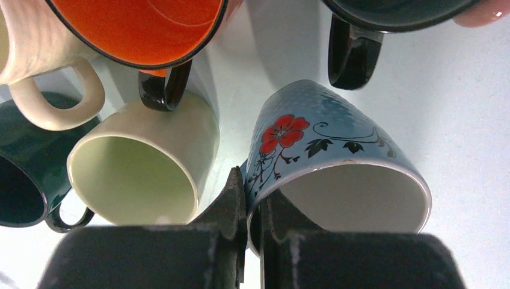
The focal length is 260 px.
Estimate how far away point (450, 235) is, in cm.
29.3
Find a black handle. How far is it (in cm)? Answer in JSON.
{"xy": [160, 96], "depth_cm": 14.9}
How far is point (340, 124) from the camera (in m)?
0.12
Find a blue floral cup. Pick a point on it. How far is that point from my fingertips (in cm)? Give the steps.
Where the fingertips would meet: at (254, 174), depth ≈ 14.9 cm
Blue floral cup: at (325, 156), depth ≈ 9.8 cm
Forward = object depth - fingertip depth = 9.8 - 14.9 = -5.1 cm
Right of the fingertips ≈ 2.7 cm
Down from the fingertips ≈ -1.2 cm
Distance = √(forward² + right² + down²) = √((-5.1)² + 2.7² + (-1.2)²) = 5.9 cm
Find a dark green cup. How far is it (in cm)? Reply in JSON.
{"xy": [36, 149], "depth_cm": 18.4}
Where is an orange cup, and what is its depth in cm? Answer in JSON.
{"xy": [149, 33], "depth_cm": 15.3}
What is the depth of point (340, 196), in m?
0.15
